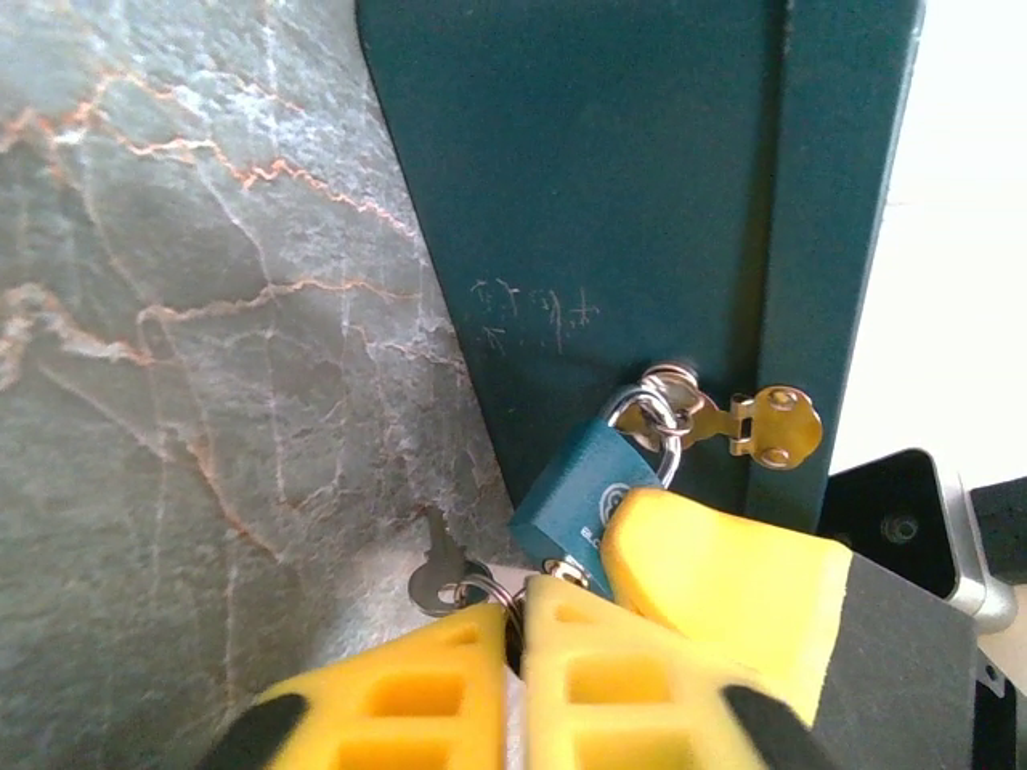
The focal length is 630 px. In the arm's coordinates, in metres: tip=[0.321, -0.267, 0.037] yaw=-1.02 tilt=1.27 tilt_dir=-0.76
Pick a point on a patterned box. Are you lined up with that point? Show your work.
Patterned box: pixel (610, 193)
Where the gripper would land, going straight down: (355, 591)
Offset right in the picture ≈ 0.016 m
Offset up in the picture ≈ 0.062 m
Picture right, in the arm's axes = (cos(yaw), sin(yaw)) = (cos(-1.02), sin(-1.02)) = (0.523, -0.852)
Picture up, in the arm's axes = (-sin(yaw), cos(yaw)) = (0.852, 0.523)
Move = offset right × picture right + offset up × picture up = 0.016 × (0.523, -0.852) + 0.062 × (0.852, 0.523) = (0.061, 0.019) m
Goal = tip + move = (0.321, -0.267) + (0.061, 0.019) = (0.382, -0.248) m
Distance to move = √(0.061² + 0.019²) = 0.064 m
Lined up (within 0.02 m)? 0.064 ≥ 0.02, so no
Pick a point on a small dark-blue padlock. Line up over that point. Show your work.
Small dark-blue padlock: pixel (586, 486)
Where the gripper would land, going straight down: (355, 591)
Offset right in the picture ≈ 0.019 m
Offset up in the picture ≈ 0.015 m
Picture right, in the arm's axes = (cos(yaw), sin(yaw)) = (cos(-1.02), sin(-1.02)) = (0.523, -0.852)
Picture up, in the arm's axes = (-sin(yaw), cos(yaw)) = (0.852, 0.523)
Move = offset right × picture right + offset up × picture up = 0.019 × (0.523, -0.852) + 0.015 × (0.852, 0.523) = (0.023, -0.008) m
Goal = tip + move = (0.321, -0.267) + (0.023, -0.008) = (0.344, -0.275) m
Distance to move = √(0.023² + (-0.008)²) = 0.024 m
Lined up already (within 0.02 m)? 0.024 ≥ 0.02, so no
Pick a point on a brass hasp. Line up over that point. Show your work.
Brass hasp: pixel (769, 424)
Where the gripper would land, going straight down: (355, 591)
Offset right in the picture ≈ 0.037 m
Offset up in the picture ≈ 0.023 m
Picture right, in the arm's axes = (cos(yaw), sin(yaw)) = (cos(-1.02), sin(-1.02)) = (0.523, -0.852)
Picture up, in the arm's axes = (-sin(yaw), cos(yaw)) = (0.852, 0.523)
Move = offset right × picture right + offset up × picture up = 0.037 × (0.523, -0.852) + 0.023 × (0.852, 0.523) = (0.039, -0.019) m
Goal = tip + move = (0.321, -0.267) + (0.039, -0.019) = (0.360, -0.286) m
Distance to move = √(0.039² + (-0.019)²) = 0.043 m
Lined up already (within 0.02 m)? 0.043 ≥ 0.02, so no
